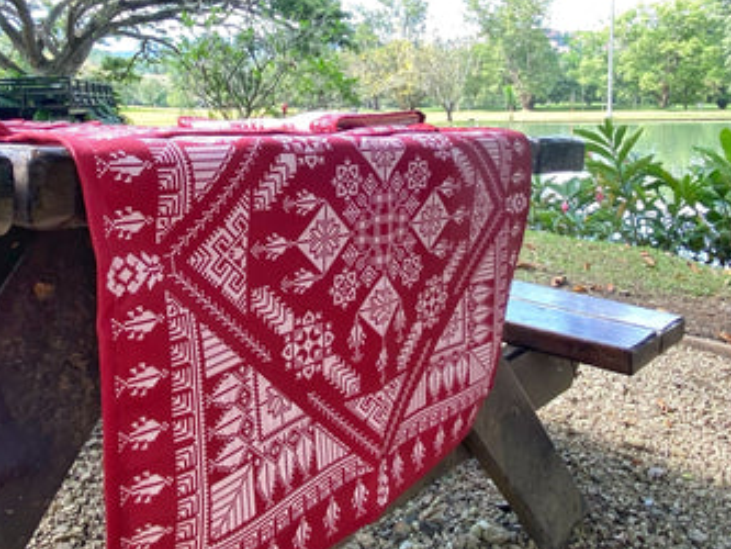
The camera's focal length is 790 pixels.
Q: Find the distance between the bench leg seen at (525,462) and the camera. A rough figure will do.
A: Approximately 1516mm
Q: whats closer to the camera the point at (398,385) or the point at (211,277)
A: The point at (211,277)
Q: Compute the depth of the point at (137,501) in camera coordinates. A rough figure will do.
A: Approximately 804mm
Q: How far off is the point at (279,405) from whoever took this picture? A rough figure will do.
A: Approximately 924mm
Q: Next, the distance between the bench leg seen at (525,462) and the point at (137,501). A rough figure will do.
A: Approximately 918mm
